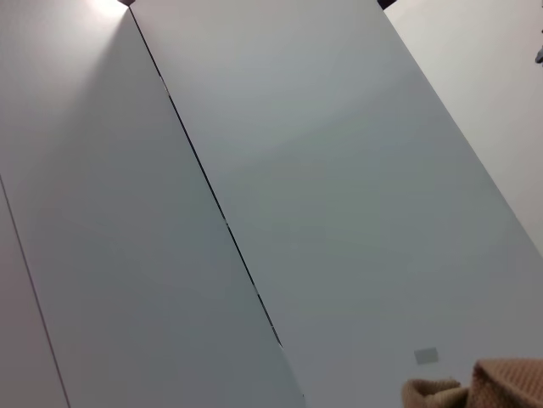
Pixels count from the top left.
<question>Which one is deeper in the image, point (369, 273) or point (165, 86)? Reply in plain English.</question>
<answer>Point (165, 86) is further away.</answer>
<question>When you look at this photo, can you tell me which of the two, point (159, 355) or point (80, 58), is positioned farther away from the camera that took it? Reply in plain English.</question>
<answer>Point (80, 58), I'd say.</answer>
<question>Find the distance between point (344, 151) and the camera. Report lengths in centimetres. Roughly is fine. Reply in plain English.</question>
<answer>Depth: 87 cm.</answer>
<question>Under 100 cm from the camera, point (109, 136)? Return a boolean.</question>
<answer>true</answer>
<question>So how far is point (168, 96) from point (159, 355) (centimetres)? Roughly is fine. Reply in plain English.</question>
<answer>~58 cm</answer>
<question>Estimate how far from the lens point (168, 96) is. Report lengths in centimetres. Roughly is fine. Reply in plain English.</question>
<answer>That's 104 cm.</answer>
